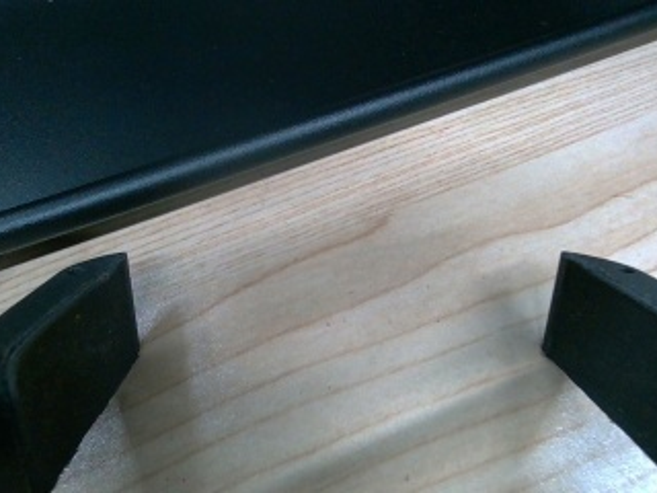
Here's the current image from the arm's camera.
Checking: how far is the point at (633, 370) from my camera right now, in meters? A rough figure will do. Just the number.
0.08
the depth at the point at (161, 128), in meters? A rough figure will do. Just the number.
0.13
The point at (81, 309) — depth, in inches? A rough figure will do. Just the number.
3
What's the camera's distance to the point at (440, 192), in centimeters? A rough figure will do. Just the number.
15
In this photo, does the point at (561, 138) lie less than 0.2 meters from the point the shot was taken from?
yes
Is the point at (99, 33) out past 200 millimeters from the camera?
no
